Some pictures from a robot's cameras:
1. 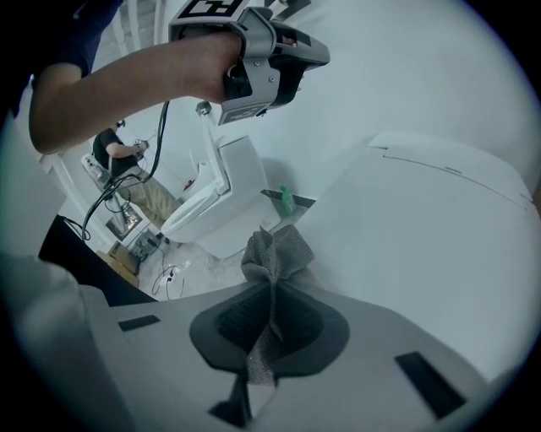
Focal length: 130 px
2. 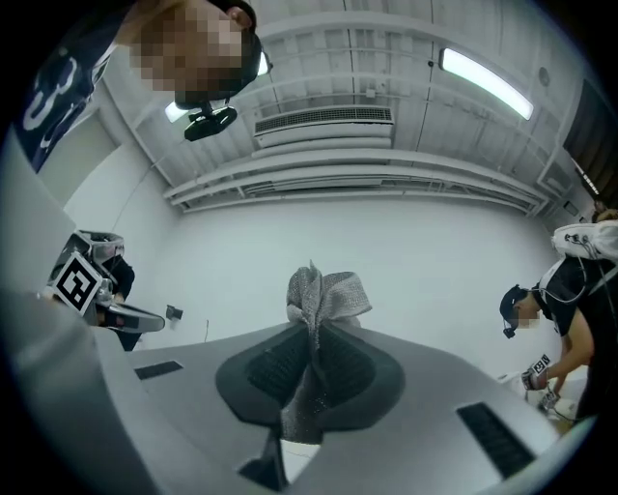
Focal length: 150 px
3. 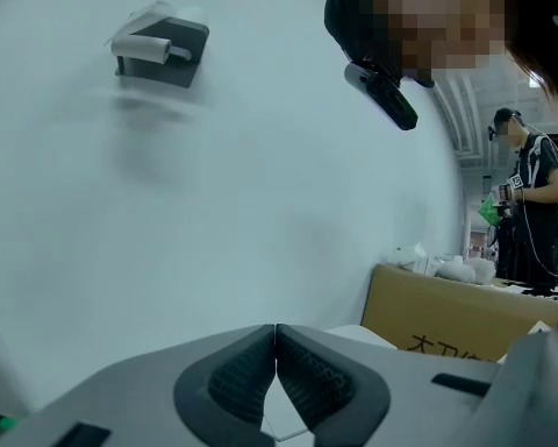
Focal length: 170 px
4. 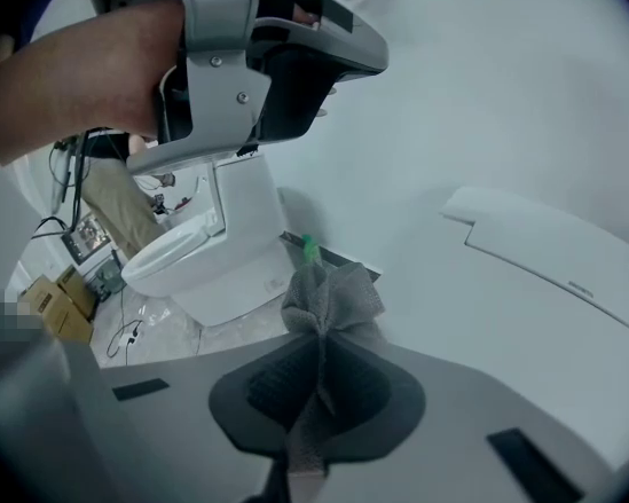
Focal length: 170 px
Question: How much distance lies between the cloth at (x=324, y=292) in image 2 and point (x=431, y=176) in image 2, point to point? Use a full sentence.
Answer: The 3D distance between the cloth at (x=324, y=292) in image 2 and point (x=431, y=176) in image 2 comes to 177.0 centimeters.

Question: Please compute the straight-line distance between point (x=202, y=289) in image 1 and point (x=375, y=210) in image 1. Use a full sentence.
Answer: The direct distance between point (x=202, y=289) in image 1 and point (x=375, y=210) in image 1 works out to 101.6 centimeters.

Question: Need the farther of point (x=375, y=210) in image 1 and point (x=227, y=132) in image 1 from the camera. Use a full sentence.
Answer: Of point (x=375, y=210) in image 1 and point (x=227, y=132) in image 1, the camera is farther from point (x=227, y=132) in image 1.

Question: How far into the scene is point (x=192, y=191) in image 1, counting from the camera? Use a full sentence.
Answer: The camera sees point (x=192, y=191) in image 1 at a depth of 154.1 centimeters.

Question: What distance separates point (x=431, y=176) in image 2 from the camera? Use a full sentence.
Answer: The scene depth at point (x=431, y=176) in image 2 is 116.4 centimeters.

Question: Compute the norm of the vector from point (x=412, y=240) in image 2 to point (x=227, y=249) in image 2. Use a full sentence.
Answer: The distance from point (x=412, y=240) in image 2 to point (x=227, y=249) in image 2 is 181.8 centimeters.

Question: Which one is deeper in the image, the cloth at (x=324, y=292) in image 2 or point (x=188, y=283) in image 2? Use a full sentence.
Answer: Out of point (x=188, y=283) in image 2 and the cloth at (x=324, y=292) in image 2, the one further from the camera is point (x=188, y=283) in image 2.

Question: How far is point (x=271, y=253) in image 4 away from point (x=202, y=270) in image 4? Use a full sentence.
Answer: Between point (x=271, y=253) in image 4 and point (x=202, y=270) in image 4, the distance is 30.3 centimeters.

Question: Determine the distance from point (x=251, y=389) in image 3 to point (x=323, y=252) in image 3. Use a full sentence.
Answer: distance from point (x=251, y=389) in image 3 to point (x=323, y=252) in image 3 is roughly 46.3 centimeters

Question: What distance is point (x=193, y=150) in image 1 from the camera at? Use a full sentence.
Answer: The distance between the lens and point (x=193, y=150) in image 1 is 174.9 centimeters.

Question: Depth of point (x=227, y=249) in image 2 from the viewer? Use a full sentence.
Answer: The z-distance from the camera to point (x=227, y=249) in image 2 is 147.1 centimeters.

